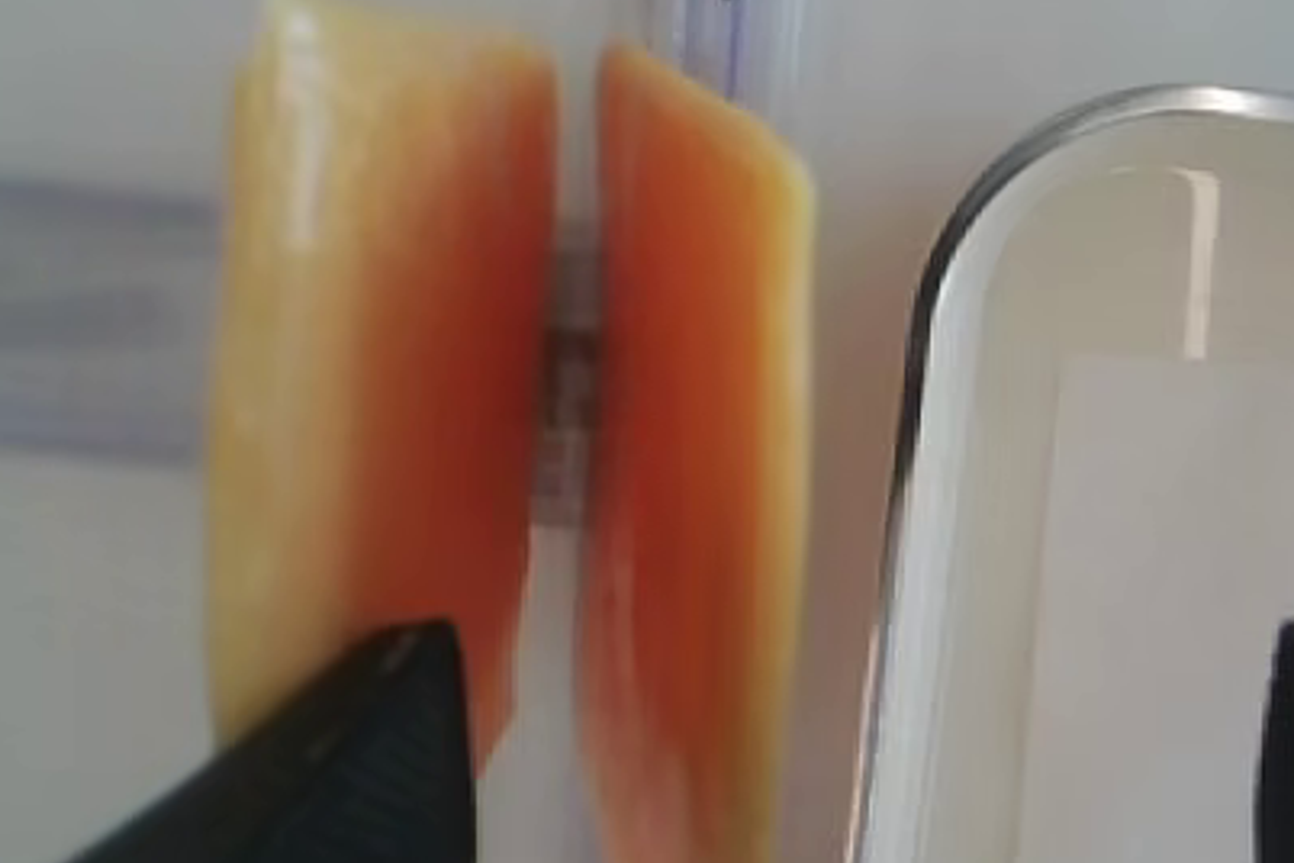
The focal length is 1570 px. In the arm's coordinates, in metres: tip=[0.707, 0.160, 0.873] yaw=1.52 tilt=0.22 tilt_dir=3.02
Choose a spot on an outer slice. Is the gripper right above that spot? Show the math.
Outer slice: at (375, 426)
Where the gripper would land: (847, 439)
Offset right in the image ≈ -0.036 m
Offset up in the image ≈ 0.021 m
Image right, in the arm's axes = (cos(yaw), sin(yaw)) = (cos(1.52), sin(1.52)) = (0.051, 0.999)
Image up, in the arm's axes = (-sin(yaw), cos(yaw)) = (-0.999, 0.051)
Move = offset right × image right + offset up × image up = -0.036 × (0.051, 0.999) + 0.021 × (-0.999, 0.051) = (-0.023, -0.035) m
Target = tip + move = (0.707, 0.160) + (-0.023, -0.035) = (0.684, 0.125) m
Distance to move = √((-0.023)² + (-0.035)²) = 0.042 m
Lined up (within 0.02 m)? 0.042 ≥ 0.02, so no
